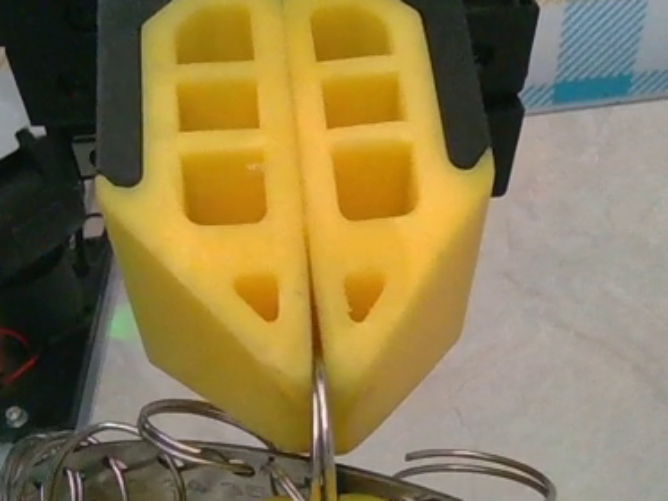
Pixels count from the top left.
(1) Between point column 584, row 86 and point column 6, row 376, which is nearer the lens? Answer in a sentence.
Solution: Between point column 6, row 376 and point column 584, row 86, the one more in the foreground is point column 6, row 376.
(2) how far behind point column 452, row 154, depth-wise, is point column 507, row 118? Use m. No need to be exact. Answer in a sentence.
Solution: Along the depth axis, point column 507, row 118 lies beyond point column 452, row 154 by 0.06 meters.
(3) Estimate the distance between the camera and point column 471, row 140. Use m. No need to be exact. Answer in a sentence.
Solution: Point column 471, row 140 sits 0.09 meters from the camera.
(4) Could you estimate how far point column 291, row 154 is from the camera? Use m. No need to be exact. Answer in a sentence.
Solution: Point column 291, row 154 sits 0.09 meters from the camera.
